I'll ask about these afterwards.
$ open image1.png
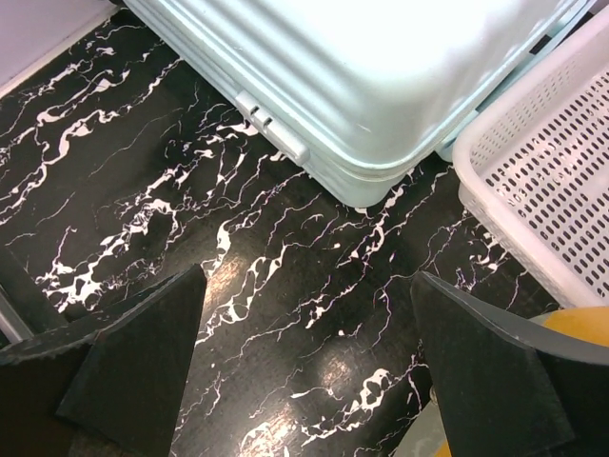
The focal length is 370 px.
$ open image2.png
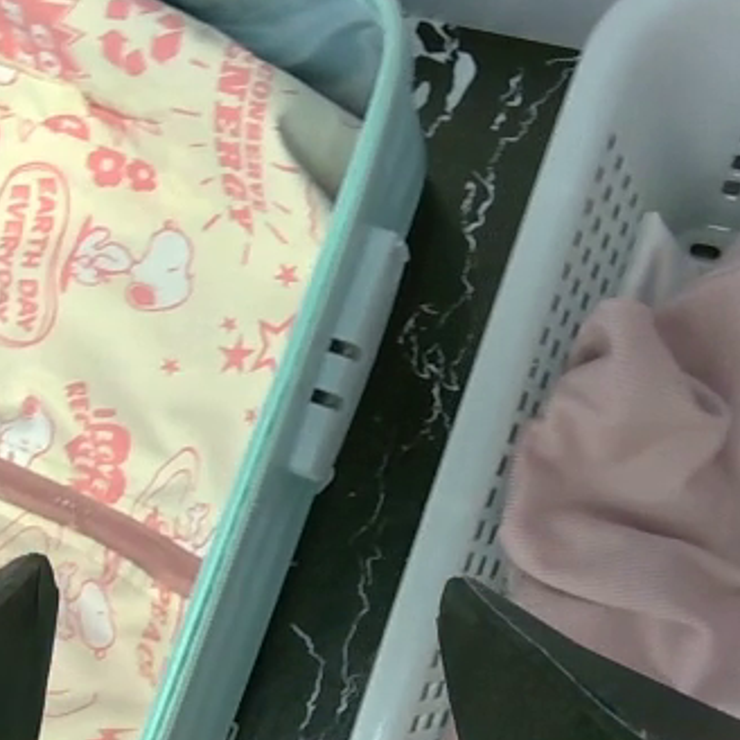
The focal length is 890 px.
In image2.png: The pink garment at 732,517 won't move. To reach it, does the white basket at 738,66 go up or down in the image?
Down.
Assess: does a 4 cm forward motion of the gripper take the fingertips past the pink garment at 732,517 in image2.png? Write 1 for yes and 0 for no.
0
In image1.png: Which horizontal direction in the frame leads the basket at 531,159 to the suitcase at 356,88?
Left.
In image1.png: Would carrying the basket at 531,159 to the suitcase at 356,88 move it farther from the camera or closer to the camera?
Closer.
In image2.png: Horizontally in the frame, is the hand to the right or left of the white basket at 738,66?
Left.
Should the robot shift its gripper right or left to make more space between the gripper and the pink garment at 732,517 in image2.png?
Left.
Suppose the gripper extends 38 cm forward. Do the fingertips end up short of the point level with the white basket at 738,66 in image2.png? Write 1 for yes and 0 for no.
0
